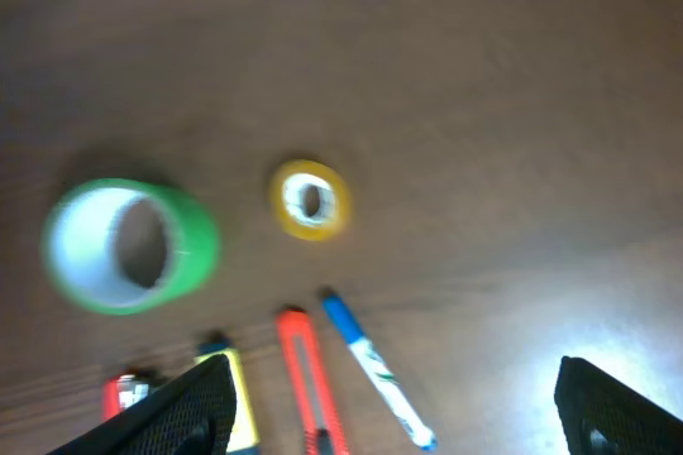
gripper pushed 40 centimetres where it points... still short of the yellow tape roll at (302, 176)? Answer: no
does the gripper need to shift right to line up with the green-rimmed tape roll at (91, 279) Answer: no
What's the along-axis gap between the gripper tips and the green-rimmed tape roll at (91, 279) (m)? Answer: 0.168
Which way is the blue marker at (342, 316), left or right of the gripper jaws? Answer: left
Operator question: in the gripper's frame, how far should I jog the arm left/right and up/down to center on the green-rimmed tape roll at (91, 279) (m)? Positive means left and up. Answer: 0.214, -0.080
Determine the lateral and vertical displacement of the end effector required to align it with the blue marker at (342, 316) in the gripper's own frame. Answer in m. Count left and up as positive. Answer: 0.044, -0.118
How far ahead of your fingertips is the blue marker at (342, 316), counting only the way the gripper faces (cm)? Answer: 18.0
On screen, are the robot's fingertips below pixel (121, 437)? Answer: no
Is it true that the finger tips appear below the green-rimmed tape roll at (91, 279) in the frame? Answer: yes
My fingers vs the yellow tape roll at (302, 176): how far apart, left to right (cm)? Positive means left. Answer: 7.1
